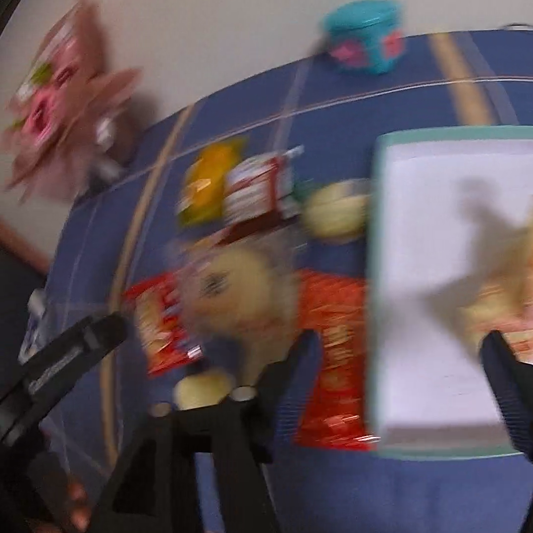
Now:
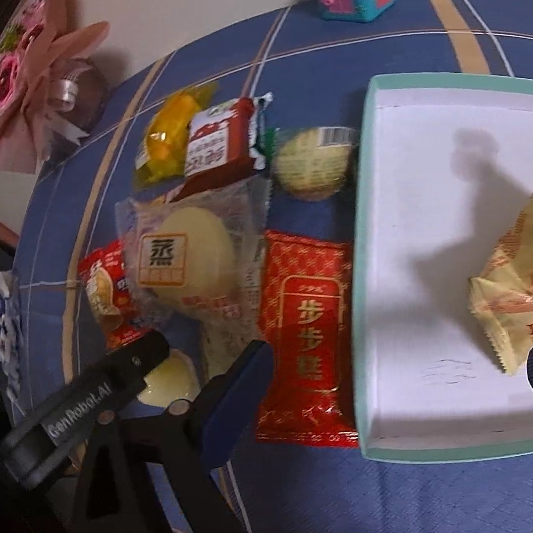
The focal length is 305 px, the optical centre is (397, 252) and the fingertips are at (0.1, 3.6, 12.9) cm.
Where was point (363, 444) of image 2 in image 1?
[379, 446]
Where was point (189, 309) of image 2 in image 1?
[233, 334]
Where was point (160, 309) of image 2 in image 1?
[205, 333]
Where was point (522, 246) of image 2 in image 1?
[510, 278]
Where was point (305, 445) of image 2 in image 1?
[331, 447]
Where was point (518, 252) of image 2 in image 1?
[505, 283]
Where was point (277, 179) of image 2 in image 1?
[307, 226]
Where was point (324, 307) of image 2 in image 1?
[350, 331]
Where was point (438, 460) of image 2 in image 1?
[444, 459]
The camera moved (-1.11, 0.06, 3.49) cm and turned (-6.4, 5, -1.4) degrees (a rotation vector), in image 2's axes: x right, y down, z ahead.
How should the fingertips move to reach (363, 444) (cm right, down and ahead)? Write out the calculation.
Match in image 1: (379, 446)
Lens distortion: large, but it mostly cancels out here
Without the rotation = (379, 446) rotated by (6.4, -5, 1.4) degrees = (350, 402)
Parallax in y = 402 - 444 = -42 px
Pixels from centre = 402 - 252 = 150 px
Depth = (focal length * move down - pixels from centre * move ahead) / parallax = (305 * 0.06 - 150 * 3.49) / (-42) = (18.3 - 523.5) / (-42) = -505.2 / (-42) = 12.0 cm
Right of the camera ~ -1.6 cm
Down from the camera ~ 8.8 cm
Offset = (right, down, depth) - fingertips = (-1.6, 8.8, 12.0) - (0.1, 3.6, 12.9) = (-1.7, 5.2, -0.9) cm
Between the fingers? no
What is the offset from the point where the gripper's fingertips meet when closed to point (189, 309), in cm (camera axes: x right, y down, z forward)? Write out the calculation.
Match in image 1: (233, 334)
Lens distortion: too large to triangulate
Estimated depth ~ 12.3 cm
Right of the camera ~ -10.2 cm
Down from the camera ~ 2.8 cm
Offset = (right, down, depth) - fingertips = (-10.2, 2.8, 12.3) - (0.1, 3.6, 12.9) = (-10.3, -0.8, -0.6) cm
Between the fingers? no
